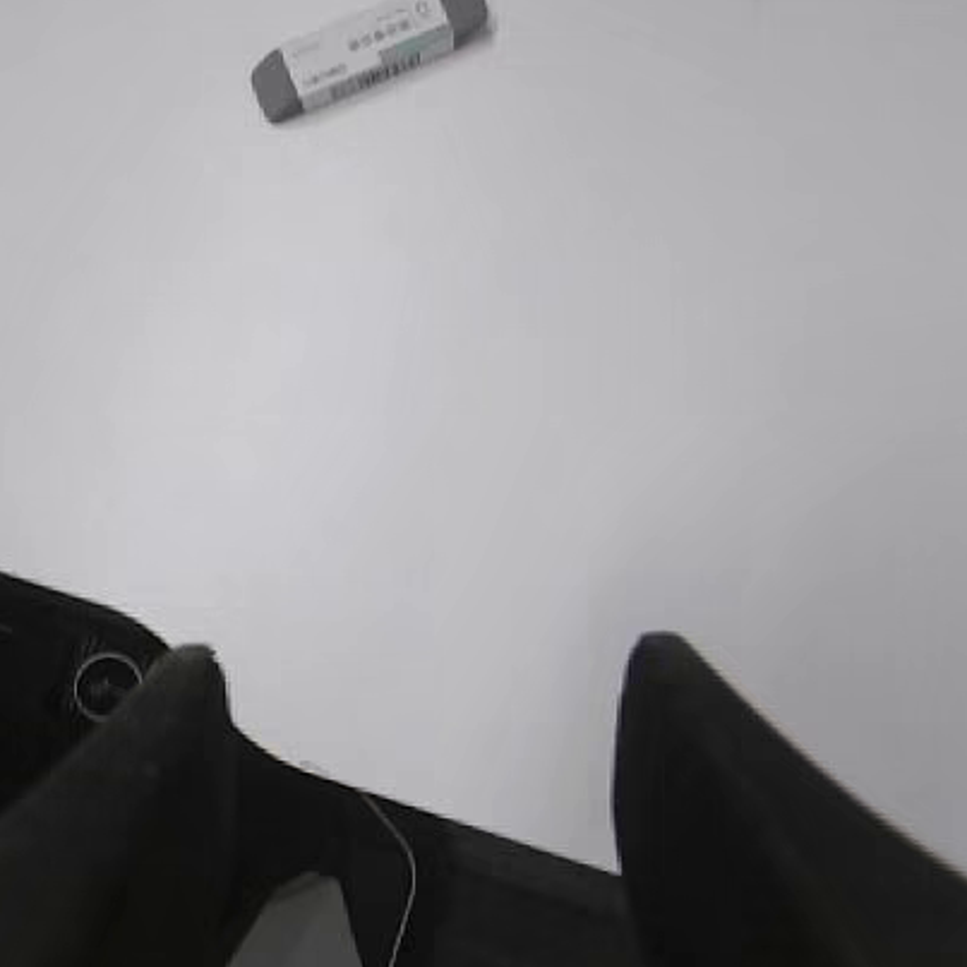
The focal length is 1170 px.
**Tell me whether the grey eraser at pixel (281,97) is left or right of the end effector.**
Left!

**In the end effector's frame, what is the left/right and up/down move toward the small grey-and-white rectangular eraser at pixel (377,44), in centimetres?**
It's 0.8 centimetres left and 5.1 centimetres up.

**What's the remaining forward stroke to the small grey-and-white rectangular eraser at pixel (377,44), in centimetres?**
22.5 centimetres from the fingertips.

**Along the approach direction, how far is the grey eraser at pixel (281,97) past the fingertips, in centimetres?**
That'd be 22.1 centimetres.

